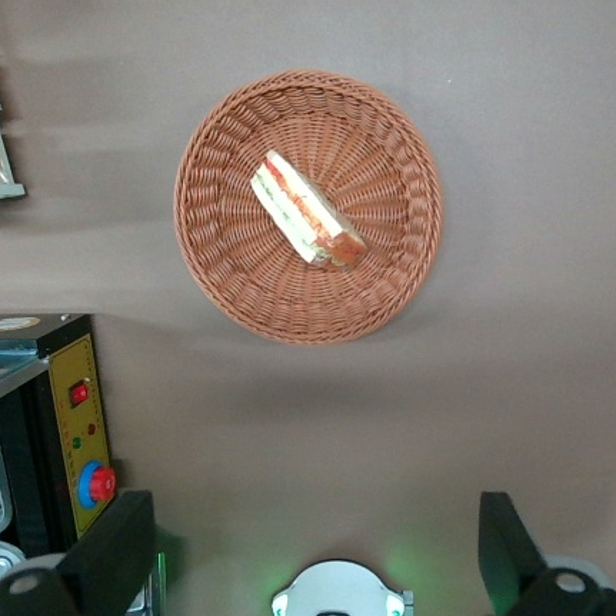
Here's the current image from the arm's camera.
Q1. sideways move needed to align with the triangular sandwich?
A1. 0.040 meters to the left

Q2. After going 0.2 meters forward, am I still short of the triangular sandwich?
A2. Yes

Q3. What is the vertical displacement of the triangular sandwich from the gripper axis in the gripper frame?
A3. 0.101 meters up

